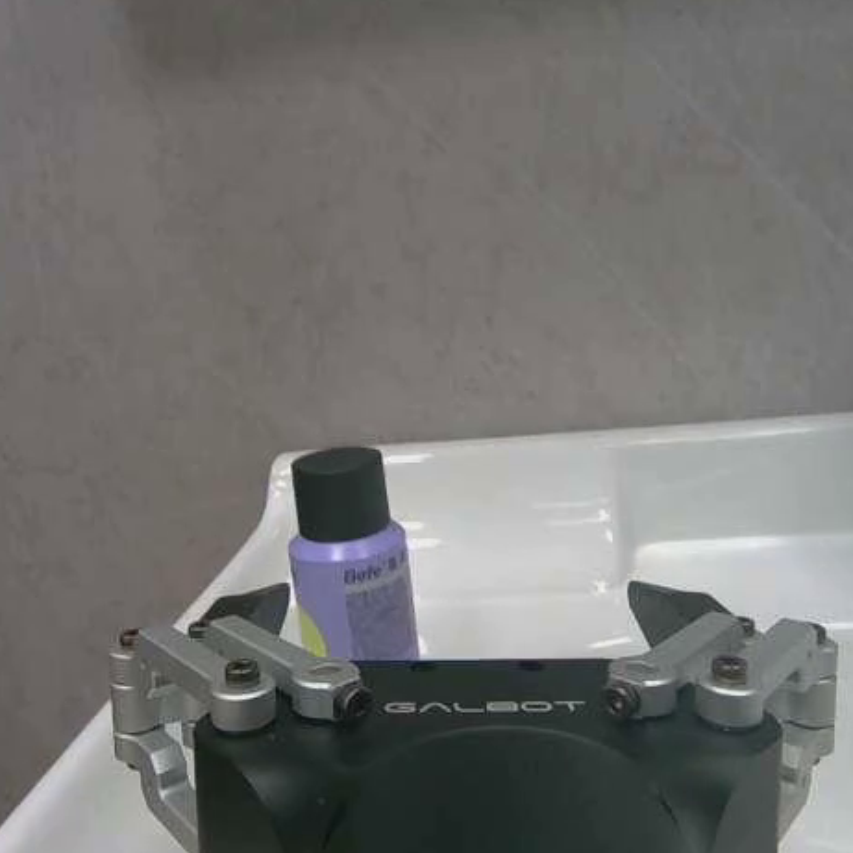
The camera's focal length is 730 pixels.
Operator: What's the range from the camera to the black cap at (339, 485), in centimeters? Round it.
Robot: approximately 26 centimeters
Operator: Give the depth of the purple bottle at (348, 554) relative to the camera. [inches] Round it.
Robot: approximately 10 inches
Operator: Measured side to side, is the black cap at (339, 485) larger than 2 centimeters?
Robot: yes
